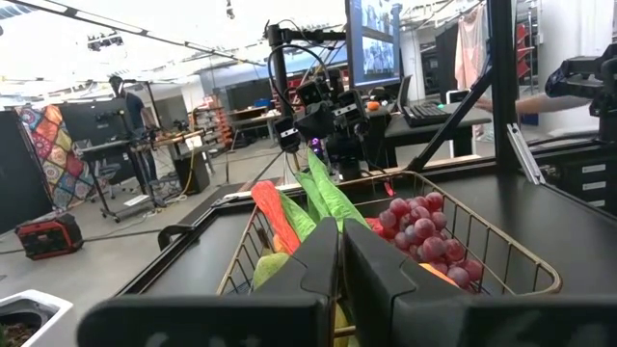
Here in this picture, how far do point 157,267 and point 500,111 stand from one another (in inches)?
28.96

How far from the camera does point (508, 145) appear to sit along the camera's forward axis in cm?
64.4

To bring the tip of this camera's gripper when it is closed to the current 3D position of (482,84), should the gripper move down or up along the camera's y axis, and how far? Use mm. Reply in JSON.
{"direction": "up", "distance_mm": 215}

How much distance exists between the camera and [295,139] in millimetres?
599

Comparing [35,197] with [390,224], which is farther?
[35,197]

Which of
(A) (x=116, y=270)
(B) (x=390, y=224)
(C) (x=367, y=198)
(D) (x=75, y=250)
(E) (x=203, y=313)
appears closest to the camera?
(E) (x=203, y=313)

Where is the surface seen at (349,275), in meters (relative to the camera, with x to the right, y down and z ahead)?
(0.011, 0.028, 0.088)

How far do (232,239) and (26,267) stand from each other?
322.1 centimetres

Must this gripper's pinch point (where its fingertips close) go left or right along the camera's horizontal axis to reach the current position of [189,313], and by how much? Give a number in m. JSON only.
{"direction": "left", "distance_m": 0.024}

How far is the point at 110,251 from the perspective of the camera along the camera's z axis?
256.6 centimetres

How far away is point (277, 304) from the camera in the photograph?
0.113ft

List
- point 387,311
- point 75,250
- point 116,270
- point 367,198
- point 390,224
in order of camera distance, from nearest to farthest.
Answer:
1. point 387,311
2. point 390,224
3. point 367,198
4. point 116,270
5. point 75,250

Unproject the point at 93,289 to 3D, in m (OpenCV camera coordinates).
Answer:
(-1.441, 0.752, 2.047)

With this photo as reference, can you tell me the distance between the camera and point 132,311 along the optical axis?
3.4 centimetres

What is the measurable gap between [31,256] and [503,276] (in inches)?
154.50

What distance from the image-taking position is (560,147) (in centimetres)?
71.7

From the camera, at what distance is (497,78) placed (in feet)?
2.106

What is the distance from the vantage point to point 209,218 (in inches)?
26.52

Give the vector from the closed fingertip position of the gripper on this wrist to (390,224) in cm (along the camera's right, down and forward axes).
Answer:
(7.2, 3.0, 21.3)

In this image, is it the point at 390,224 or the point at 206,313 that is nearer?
the point at 206,313

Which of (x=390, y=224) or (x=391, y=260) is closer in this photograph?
(x=391, y=260)

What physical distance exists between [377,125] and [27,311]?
1.078 metres

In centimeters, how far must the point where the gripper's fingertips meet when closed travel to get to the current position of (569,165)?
84.7

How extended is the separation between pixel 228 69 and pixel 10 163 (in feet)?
9.117

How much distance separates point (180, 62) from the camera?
4592 millimetres

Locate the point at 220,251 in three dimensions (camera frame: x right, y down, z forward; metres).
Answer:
(-0.151, 0.124, 0.518)

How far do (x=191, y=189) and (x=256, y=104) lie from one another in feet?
5.459
